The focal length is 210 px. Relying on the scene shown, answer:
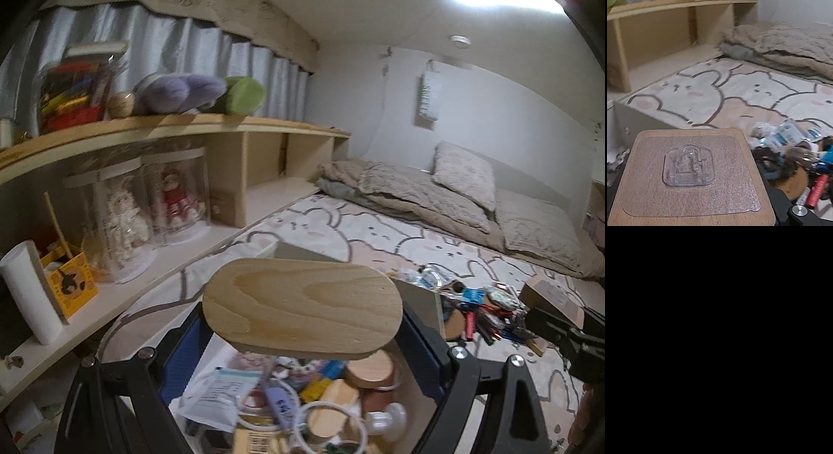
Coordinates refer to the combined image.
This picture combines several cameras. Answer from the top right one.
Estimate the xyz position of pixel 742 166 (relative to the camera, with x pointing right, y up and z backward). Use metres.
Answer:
(0.011, -0.025, -0.099)

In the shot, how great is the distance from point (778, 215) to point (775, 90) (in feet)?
2.30

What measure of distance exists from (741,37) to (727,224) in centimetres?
102.4

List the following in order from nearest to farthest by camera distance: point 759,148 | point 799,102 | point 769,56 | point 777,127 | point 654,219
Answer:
point 654,219, point 759,148, point 777,127, point 799,102, point 769,56

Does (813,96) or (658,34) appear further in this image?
(658,34)

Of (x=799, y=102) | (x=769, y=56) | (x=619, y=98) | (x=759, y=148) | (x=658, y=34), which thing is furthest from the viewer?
(x=658, y=34)

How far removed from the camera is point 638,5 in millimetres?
577

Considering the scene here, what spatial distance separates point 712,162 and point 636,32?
3.123 feet

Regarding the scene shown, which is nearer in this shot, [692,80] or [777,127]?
[777,127]

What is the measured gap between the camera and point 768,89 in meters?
0.76

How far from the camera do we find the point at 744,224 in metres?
0.07

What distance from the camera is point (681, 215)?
0.07 m

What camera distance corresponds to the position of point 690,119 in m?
0.58

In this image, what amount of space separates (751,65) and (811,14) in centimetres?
59.7

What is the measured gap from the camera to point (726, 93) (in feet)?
2.36

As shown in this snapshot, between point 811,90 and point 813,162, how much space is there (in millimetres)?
423

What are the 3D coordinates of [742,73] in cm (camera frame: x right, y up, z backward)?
(9.2, 16.0, -86.4)

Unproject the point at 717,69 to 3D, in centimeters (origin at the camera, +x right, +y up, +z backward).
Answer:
(-0.7, 18.2, -88.6)

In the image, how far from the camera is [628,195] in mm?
78

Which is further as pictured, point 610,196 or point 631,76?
point 631,76

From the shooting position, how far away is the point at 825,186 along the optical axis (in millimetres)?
360

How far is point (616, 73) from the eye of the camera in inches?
24.79

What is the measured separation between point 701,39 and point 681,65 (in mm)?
418
